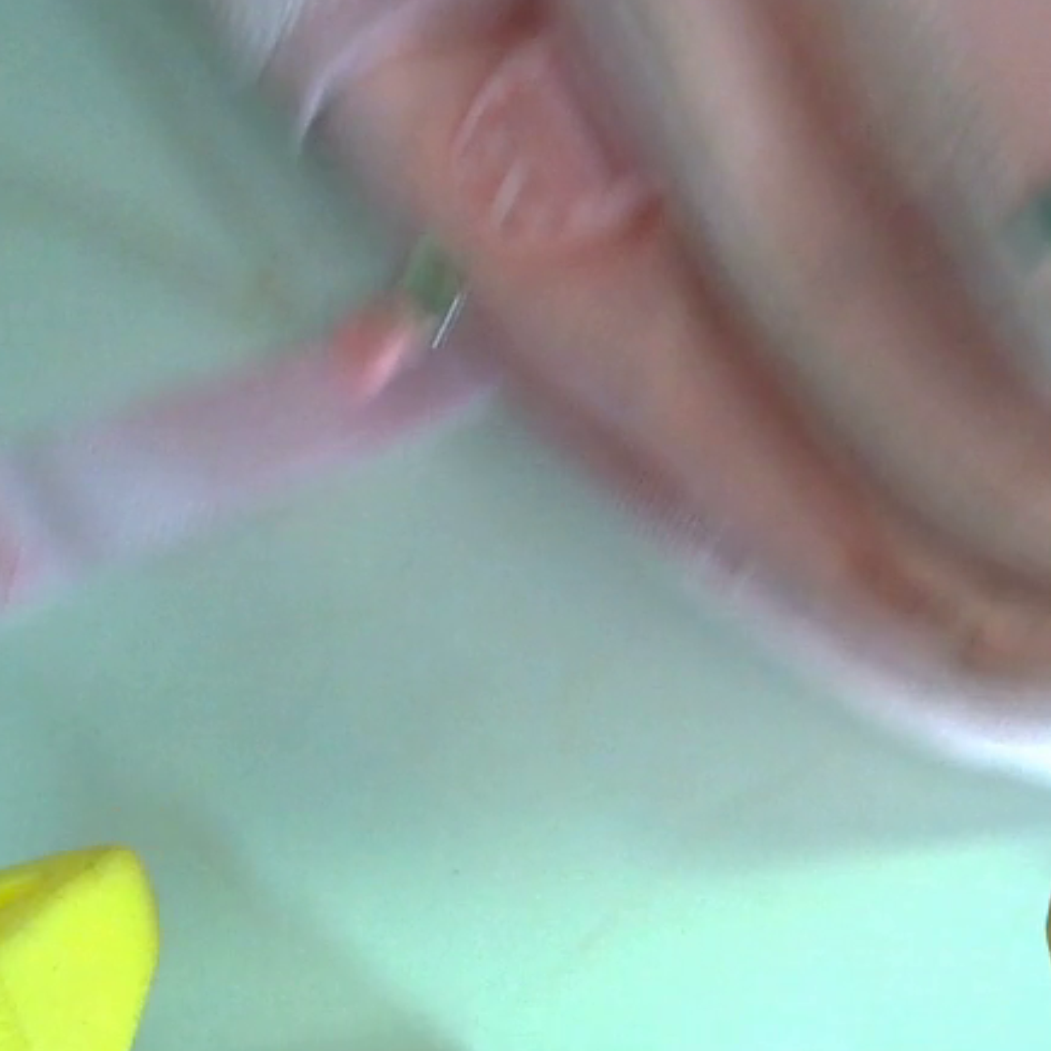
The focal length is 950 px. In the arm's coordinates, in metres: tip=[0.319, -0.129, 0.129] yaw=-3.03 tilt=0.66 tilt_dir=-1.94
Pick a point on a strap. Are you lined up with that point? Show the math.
Strap: pixel (177, 457)
Spot straight below the gripper: (426, 759)
Error right in the image ≈ -0.051 m
Error up in the image ≈ 0.060 m
Image right, in the arm's axes = (cos(yaw), sin(yaw)) = (cos(-3.03), sin(-3.03)) = (-0.994, -0.111)
Image up, in the arm's axes = (-sin(yaw), cos(yaw)) = (0.111, -0.994)
Move = error right · image right + error up · image up = -0.051 · (-0.994, -0.111) + 0.060 · (0.111, -0.994) = (0.057, -0.054) m
Target = tip + move = (0.319, -0.129) + (0.057, -0.054) = (0.376, -0.183) m
Distance to move = √(0.057² + (-0.054)²) = 0.079 m
Lined up (within 0.02 m)? 0.079 ≥ 0.02, so no
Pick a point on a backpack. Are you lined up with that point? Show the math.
Backpack: pixel (899, 424)
Spot straight below the gripper: (426, 759)
Error right in the image ≈ 0.070 m
Error up in the image ≈ 0.062 m
Image right, in the arm's axes = (cos(yaw), sin(yaw)) = (cos(-3.03), sin(-3.03)) = (-0.994, -0.111)
Image up, in the arm's axes = (-sin(yaw), cos(yaw)) = (0.111, -0.994)
Move = error right · image right + error up · image up = 0.070 · (-0.994, -0.111) + 0.062 · (0.111, -0.994) = (-0.063, -0.069) m
Target = tip + move = (0.319, -0.129) + (-0.063, -0.069) = (0.256, -0.198) m
Distance to move = √((-0.063)² + (-0.069)²) = 0.093 m
Lined up (within 0.02 m)? 0.093 ≥ 0.02, so no
